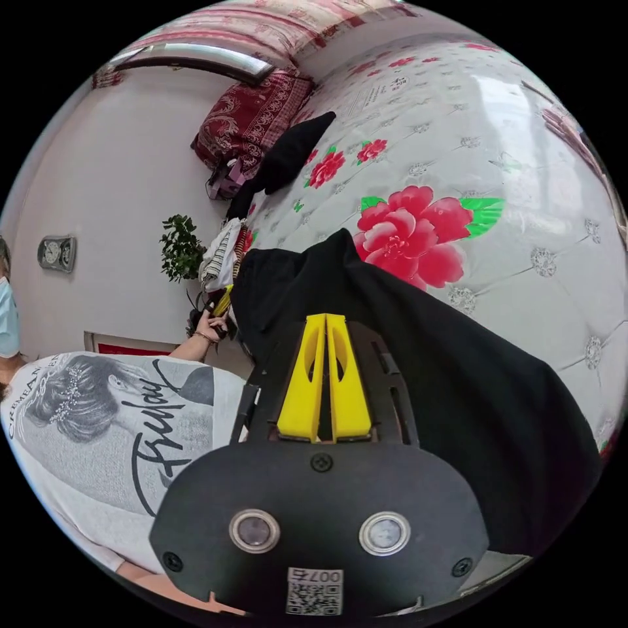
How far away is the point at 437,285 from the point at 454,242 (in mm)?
60

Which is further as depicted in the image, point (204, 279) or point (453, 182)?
point (204, 279)

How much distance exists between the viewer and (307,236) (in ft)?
1.367

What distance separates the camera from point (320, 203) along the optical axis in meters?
0.400

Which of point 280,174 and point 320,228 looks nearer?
point 320,228

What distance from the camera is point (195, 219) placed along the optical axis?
1.192 m

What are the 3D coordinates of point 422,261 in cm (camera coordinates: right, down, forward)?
(14.1, -7.4, 20.6)

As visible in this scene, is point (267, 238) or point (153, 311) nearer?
point (267, 238)

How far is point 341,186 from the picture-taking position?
0.353m

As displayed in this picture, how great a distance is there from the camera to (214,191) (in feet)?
3.593

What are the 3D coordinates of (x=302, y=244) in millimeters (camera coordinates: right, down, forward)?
(-24, -183, 428)

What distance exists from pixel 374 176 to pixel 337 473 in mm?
418

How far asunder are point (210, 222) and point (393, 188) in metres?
1.531

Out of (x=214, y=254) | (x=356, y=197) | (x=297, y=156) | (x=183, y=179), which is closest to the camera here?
(x=356, y=197)

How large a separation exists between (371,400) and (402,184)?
333 mm

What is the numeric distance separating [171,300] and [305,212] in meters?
1.431

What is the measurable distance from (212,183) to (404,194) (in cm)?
148.8

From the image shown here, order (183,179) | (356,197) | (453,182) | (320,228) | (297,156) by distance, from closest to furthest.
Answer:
(453,182) → (356,197) → (320,228) → (297,156) → (183,179)

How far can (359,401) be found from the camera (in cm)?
6.7

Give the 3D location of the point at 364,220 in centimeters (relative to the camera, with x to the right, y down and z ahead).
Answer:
(9.2, -17.5, 29.0)

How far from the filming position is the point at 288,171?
0.506 meters

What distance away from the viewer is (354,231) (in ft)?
1.000

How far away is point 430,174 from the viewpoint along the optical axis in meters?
0.198
